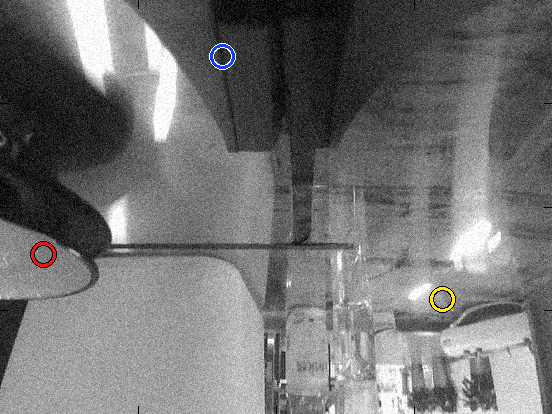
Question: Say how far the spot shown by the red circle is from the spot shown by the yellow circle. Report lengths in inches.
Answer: 20.3

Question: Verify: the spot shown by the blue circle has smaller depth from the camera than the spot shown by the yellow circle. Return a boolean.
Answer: true

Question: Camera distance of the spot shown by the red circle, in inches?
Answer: 11.6

